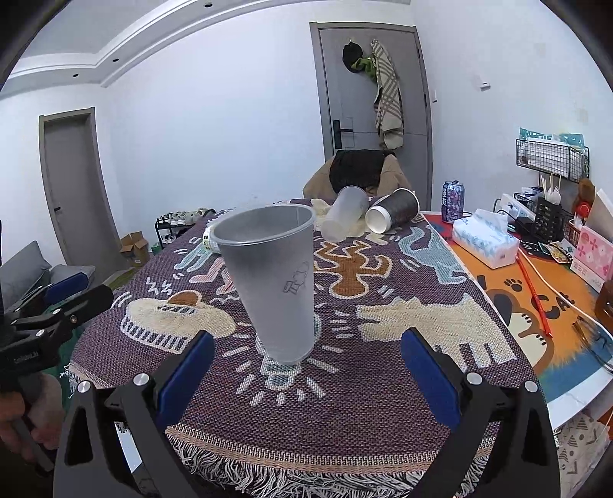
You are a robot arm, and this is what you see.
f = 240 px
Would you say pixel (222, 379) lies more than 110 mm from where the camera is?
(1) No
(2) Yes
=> 2
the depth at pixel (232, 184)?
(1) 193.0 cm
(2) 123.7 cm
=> 1
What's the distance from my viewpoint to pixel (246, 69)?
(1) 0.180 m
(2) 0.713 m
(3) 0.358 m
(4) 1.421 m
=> 4
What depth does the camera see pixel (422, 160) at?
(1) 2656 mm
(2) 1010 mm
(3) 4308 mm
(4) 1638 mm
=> 4
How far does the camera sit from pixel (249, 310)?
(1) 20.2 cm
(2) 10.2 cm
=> 1
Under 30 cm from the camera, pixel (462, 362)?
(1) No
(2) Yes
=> 2
